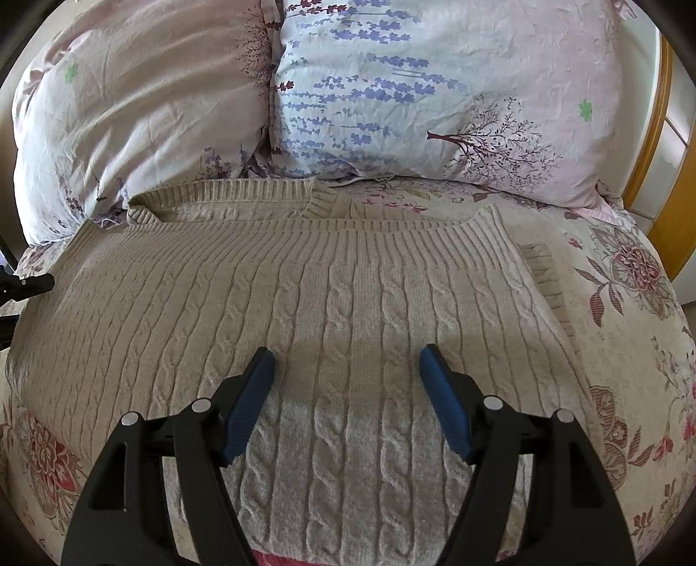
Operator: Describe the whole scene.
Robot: A beige knitted garment is laid out on a cream fabric surface with red floral prints. Two pale printed cushions rest behind it. Black gripper fingers with blue pads reach in from the bottom of the view.
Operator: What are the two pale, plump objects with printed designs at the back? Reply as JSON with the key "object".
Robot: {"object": "pillows"}
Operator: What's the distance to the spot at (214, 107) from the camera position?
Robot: 17.9 cm
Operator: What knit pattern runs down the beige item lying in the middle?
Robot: Vertical cable knit
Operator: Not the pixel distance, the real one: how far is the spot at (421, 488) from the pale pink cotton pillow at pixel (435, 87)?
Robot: 25.7 cm
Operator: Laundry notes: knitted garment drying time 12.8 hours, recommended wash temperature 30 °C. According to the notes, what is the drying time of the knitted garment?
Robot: The knitted garment's drying time is 12.8 hours.
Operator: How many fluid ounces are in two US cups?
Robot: Two US cups hold 16 US fluid ounces.
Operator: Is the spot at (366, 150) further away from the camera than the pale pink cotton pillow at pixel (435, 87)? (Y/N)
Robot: Y
